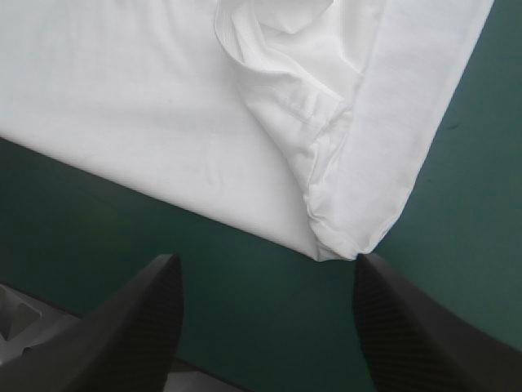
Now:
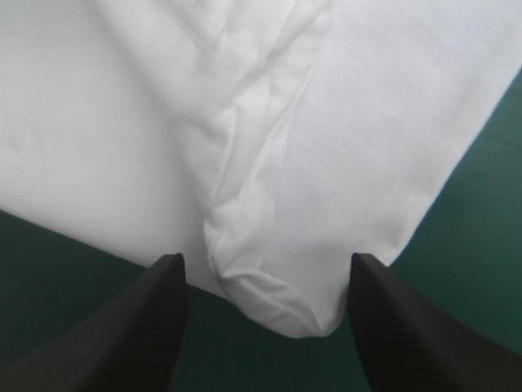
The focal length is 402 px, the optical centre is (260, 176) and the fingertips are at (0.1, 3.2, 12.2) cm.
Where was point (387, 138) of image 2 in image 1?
[387, 162]
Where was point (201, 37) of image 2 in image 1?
[303, 118]
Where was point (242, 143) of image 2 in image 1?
[320, 158]
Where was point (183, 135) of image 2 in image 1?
[294, 159]
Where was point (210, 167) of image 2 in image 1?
[307, 168]
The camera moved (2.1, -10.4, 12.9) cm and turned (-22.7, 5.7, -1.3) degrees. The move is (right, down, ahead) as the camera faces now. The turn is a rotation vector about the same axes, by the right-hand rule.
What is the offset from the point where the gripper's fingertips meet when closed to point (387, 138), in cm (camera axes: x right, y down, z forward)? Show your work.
Same point in image 1: (387, 162)
Lens distortion: small
With the camera's turn undone = (387, 162) rotated by (22.7, -5.7, 1.3) degrees = (356, -3)
Shift in y = -3 - 138 = -141 px
Pixels from centre = -3 - 176 = -179 px
Depth = (focal length × move down - pixels from centre × move ahead) / shift = (402 × (-10.4) - (-179) × 12.9) / (-141) = (-4180.8 - (-2309.1)) / (-141) = -1871.7 / (-141) = 13.3 cm
Right of the camera = (x - centre x) × depth / focal length = (387 - 260) × 13.3 / 402 = 4.2 cm
Down from the camera = (y - centre y) × depth / focal length = (138 - 176) × 13.3 / 402 = -1.3 cm
From the fingertips = (right, down, depth) - fingertips = (4.2, -1.3, 13.3) - (0.1, 3.2, 12.2) = (4.1, -4.5, 1.1) cm
Between the fingers? no
